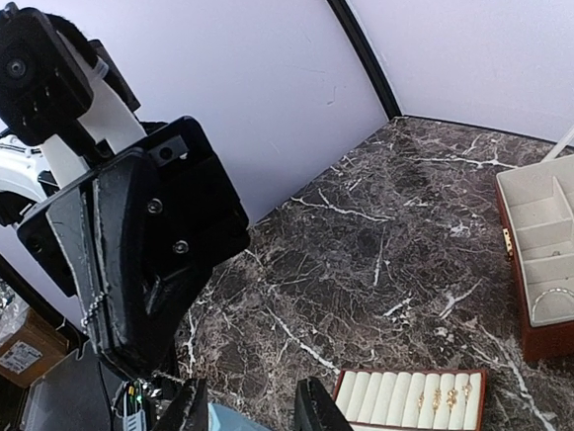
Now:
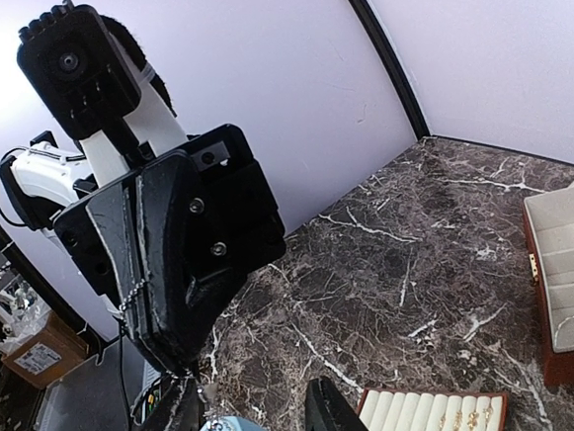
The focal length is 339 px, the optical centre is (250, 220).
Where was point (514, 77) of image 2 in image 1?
[484, 55]
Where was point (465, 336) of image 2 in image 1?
[441, 313]
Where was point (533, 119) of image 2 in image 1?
[505, 96]
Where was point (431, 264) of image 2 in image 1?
[404, 242]
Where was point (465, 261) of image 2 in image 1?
[439, 238]
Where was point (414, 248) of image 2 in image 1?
[387, 227]
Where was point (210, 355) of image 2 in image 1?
[188, 343]
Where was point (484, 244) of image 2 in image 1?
[458, 221]
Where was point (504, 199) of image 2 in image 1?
[476, 175]
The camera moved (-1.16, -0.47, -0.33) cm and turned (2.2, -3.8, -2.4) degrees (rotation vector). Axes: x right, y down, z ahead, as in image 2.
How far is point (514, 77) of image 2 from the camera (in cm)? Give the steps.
Same point in image 1: (484, 55)
Lens distortion: too large to triangulate
Estimated depth: about 42.6 cm
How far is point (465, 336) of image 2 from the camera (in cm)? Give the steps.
Same point in image 1: (441, 313)
Lens distortion: too large to triangulate
Estimated depth: about 31.9 cm
